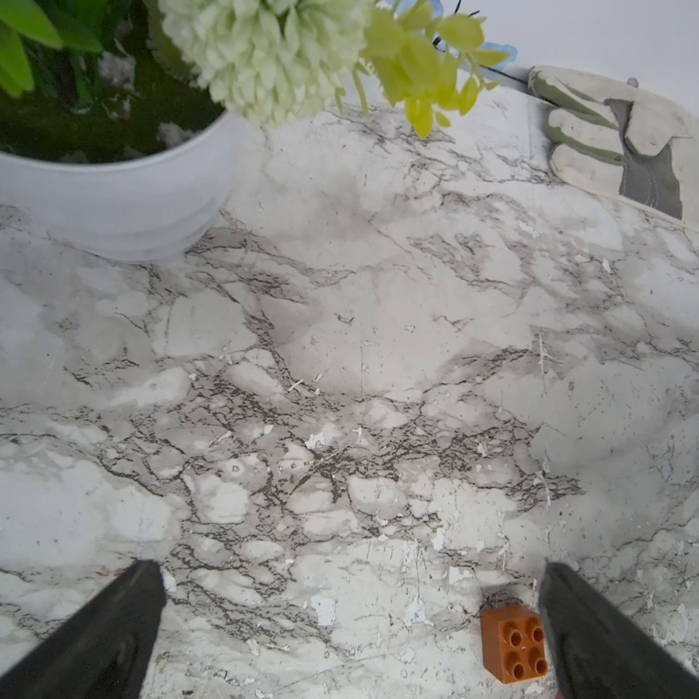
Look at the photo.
If I'm the end effector, what's the offset to the square orange studded plastic brick at [512, 632] from my fingertips? [cm] right 10.1, then down 15.7, then forward 7.8
Estimate the straight-line distance from the gripper tips to the flower pot at [136, 209]. [cm] Just the number. 14.3
